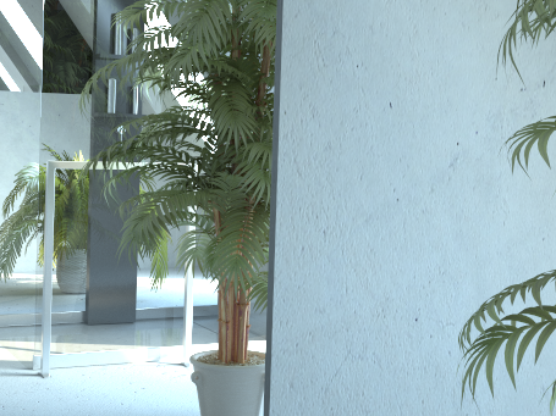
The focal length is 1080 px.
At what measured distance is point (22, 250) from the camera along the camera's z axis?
2208 mm

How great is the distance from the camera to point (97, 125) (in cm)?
225

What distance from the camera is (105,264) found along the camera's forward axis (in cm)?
228

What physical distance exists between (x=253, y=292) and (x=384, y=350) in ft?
1.21

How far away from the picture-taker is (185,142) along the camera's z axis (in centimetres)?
234

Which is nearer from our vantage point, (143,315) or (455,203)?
(143,315)

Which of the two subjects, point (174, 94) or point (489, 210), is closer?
point (174, 94)

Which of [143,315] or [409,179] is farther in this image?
[409,179]

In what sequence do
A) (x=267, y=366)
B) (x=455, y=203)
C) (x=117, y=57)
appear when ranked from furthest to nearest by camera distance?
(x=455, y=203)
(x=267, y=366)
(x=117, y=57)

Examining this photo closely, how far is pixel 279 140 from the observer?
242cm

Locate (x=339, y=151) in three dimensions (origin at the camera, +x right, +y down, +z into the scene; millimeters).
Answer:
(141, -129, 2483)

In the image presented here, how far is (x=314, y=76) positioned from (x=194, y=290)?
0.55m

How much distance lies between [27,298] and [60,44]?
0.52 meters

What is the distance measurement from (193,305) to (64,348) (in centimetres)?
29

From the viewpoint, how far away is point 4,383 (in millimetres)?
2215

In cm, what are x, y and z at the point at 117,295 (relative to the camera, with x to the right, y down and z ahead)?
(-33, 18, 230)

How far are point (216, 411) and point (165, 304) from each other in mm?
275

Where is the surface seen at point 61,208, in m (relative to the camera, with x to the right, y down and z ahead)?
(-0.44, 0.00, 2.23)

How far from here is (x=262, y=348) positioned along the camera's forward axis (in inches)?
96.7

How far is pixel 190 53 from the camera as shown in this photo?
2.33 m

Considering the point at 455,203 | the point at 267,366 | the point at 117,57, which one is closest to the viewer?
the point at 117,57

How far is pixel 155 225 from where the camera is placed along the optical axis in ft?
7.63

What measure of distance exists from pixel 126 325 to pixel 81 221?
0.80ft
